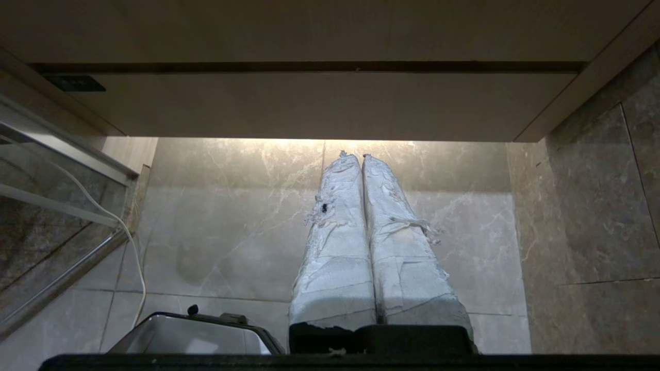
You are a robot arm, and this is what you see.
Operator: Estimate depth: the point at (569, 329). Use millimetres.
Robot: ~666 mm.
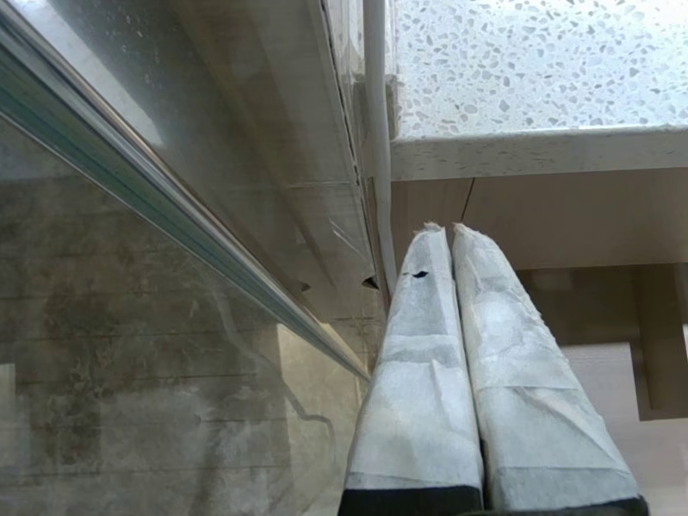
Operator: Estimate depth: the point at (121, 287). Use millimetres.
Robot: ~1027 mm.
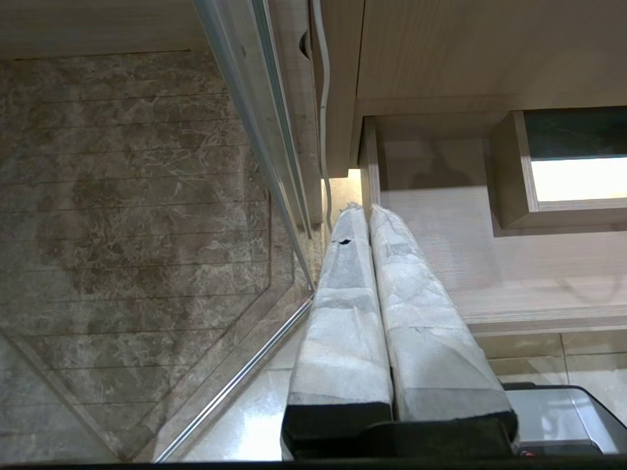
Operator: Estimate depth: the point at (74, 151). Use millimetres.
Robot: ~1091 mm.
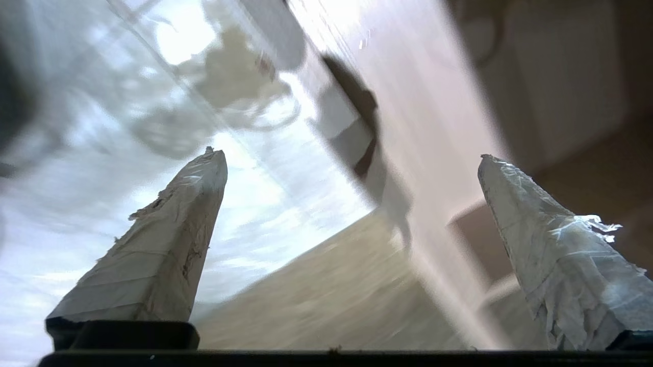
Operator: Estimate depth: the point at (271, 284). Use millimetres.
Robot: ~766 mm.
